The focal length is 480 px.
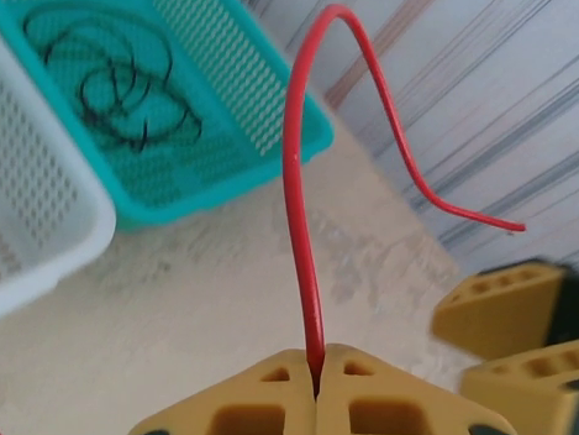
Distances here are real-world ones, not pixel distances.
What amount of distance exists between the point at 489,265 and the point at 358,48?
39.2 cm

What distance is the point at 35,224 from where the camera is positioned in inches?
15.67

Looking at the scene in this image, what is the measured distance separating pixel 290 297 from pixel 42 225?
25.4 centimetres

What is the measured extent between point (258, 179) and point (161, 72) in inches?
9.22

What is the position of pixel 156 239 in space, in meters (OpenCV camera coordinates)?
(-0.130, 0.021, 0.480)

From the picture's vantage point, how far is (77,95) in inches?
19.83

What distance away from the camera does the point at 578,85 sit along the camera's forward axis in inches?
22.07

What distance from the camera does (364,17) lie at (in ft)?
2.28

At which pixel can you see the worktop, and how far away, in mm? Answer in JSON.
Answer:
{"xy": [204, 308], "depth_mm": 473}

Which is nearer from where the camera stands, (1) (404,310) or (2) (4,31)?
(2) (4,31)

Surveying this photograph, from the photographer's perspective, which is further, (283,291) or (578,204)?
(578,204)

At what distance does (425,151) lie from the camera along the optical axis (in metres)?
0.73

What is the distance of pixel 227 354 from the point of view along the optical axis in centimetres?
46.4

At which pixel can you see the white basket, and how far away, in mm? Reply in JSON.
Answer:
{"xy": [6, 234], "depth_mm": 408}

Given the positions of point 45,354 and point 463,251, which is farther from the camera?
point 463,251

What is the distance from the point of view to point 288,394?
0.243ft

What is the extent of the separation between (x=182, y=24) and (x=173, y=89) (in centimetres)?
9.2

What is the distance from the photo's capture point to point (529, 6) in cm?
55.7

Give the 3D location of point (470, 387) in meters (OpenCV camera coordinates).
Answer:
(0.067, 0.062, 0.177)
